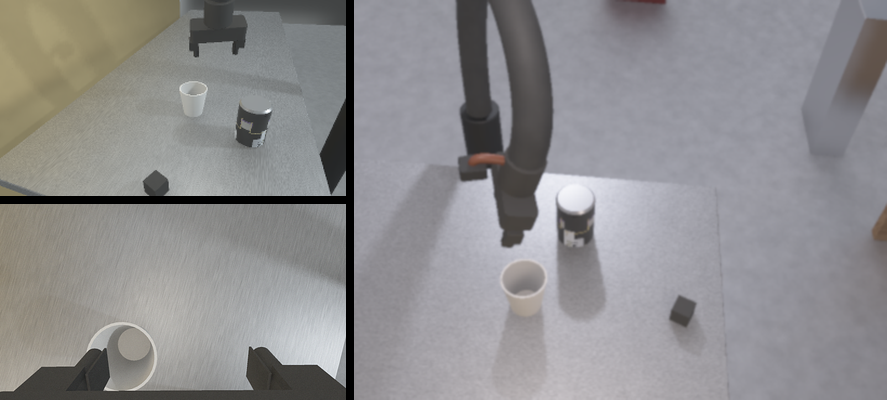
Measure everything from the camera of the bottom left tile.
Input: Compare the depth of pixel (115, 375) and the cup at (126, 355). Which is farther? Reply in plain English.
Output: Between pixel (115, 375) and the cup at (126, 355), the object deeper in the scene is the cup at (126, 355).
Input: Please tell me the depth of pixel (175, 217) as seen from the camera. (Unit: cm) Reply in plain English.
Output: Seen from the camera, pixel (175, 217) lies at a depth of 30.3 cm.
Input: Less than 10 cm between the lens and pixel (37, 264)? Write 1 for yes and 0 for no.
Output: 0
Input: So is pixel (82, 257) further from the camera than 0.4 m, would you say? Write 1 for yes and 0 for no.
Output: 0
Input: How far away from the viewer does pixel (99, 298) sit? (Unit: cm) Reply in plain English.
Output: Pixel (99, 298) sits 29.6 cm from the camera.
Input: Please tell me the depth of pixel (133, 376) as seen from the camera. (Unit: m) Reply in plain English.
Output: In camera coordinates, pixel (133, 376) has a depth of 0.243 m.
